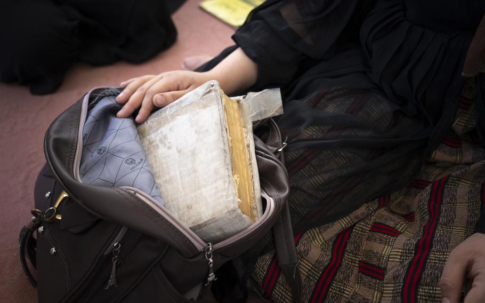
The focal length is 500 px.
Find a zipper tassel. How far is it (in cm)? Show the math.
Position in the image: (114, 267)
Opposite edges: (107, 288), (118, 242)
Size in pixels = sqrt((118 - 107)^2 + (288 - 242)^2) = 47 px
Real size ≈ 6.5 cm
Distance from the camera = focal length * real size / size in pixels = 500 * 6.5 / 47 = 69.1 cm
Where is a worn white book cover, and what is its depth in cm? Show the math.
Position in the image: (207, 161)
Opposite edges: (192, 90), (223, 239)
Size in pixels = sqrt((223 - 192)^2 + (239 - 90)^2) = 152 px
Real size ≈ 22.0 cm
Distance from the camera = focal length * real size / size in pixels = 500 * 22.0 / 152 = 72.4 cm
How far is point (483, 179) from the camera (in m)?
0.812
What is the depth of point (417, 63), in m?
0.847
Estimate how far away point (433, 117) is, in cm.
86.2
